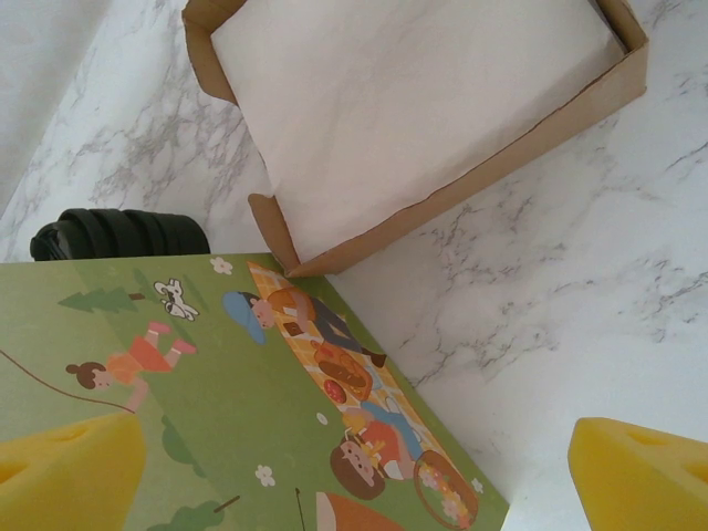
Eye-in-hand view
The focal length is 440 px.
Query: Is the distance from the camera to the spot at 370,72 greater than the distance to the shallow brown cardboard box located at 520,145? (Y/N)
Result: Y
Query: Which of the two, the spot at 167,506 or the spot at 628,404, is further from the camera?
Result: spot at 628,404
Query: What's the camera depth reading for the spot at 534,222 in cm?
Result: 23.8
